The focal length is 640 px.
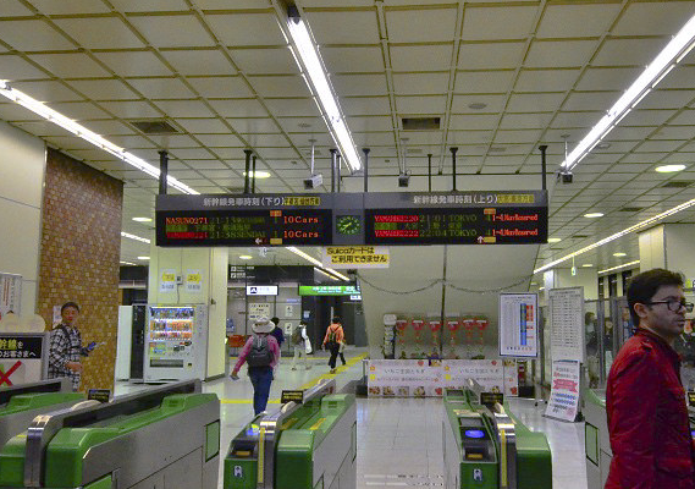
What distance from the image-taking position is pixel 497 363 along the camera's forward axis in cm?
1188

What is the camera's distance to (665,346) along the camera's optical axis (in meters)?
2.30

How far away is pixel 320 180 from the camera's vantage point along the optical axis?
9198mm

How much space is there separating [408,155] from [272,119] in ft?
7.72

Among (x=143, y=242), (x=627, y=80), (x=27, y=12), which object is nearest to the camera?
(x=27, y=12)

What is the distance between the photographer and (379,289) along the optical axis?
14.2 meters

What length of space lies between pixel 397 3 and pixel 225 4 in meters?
1.28

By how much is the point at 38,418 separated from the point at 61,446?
232 millimetres

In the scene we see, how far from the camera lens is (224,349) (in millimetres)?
16258

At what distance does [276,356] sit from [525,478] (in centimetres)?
605

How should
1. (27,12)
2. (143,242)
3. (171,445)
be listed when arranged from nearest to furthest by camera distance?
(171,445)
(27,12)
(143,242)

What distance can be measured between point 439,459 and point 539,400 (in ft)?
17.6

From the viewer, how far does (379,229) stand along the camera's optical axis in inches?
295

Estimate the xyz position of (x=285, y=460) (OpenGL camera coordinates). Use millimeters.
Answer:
(-292, -1029, -3060)

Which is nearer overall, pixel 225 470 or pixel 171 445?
pixel 225 470

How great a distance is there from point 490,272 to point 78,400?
9940mm

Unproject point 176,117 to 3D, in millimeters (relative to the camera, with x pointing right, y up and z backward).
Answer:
(-1948, 1449, -7522)

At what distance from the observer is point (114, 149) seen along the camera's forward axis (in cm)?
885

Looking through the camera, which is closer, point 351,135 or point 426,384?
point 351,135

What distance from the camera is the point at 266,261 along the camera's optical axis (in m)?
25.2

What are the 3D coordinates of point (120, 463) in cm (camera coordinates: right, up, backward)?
(-122, -119, -352)

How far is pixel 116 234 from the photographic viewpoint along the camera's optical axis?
10.5 meters

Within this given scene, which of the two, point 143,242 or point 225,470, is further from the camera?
point 143,242
